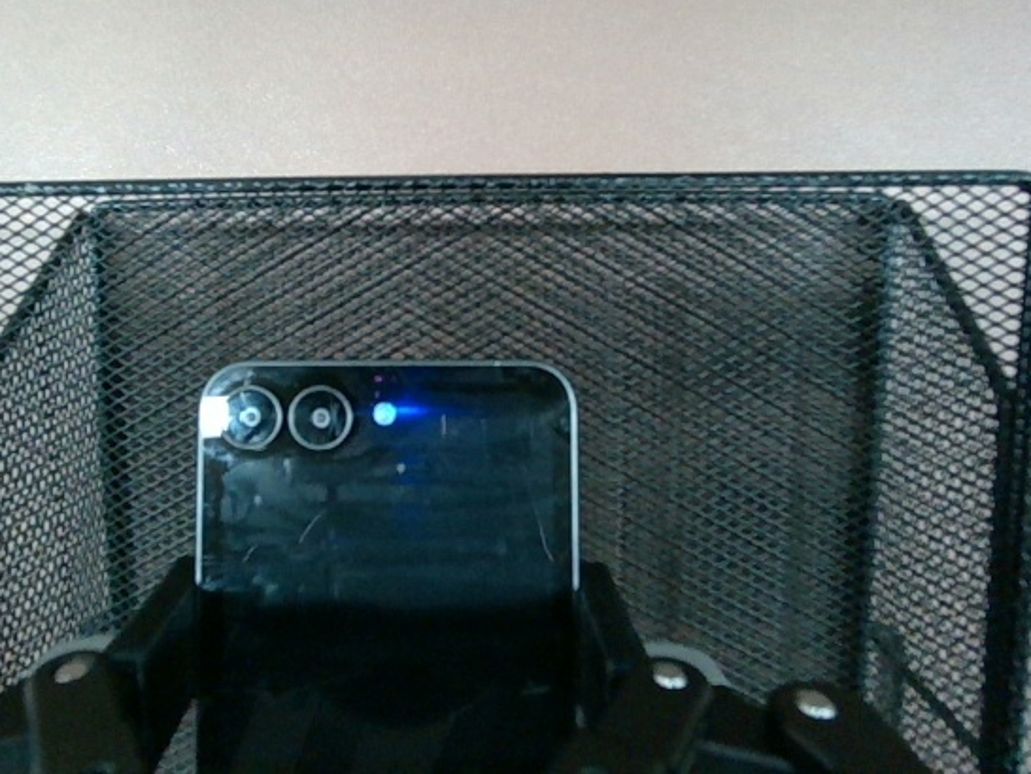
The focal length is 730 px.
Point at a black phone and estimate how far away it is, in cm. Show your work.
Location: (389, 555)
Edges: (197, 567), (578, 567)
Apparent span = 578 - 197 = 381 px
Actual span ~ 7.3 cm
Distance = focal length * actual span / apparent span = 730 * 7.3 / 381 = 14.0 cm
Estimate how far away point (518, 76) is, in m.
0.22
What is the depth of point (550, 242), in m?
0.22
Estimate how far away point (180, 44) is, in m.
0.22
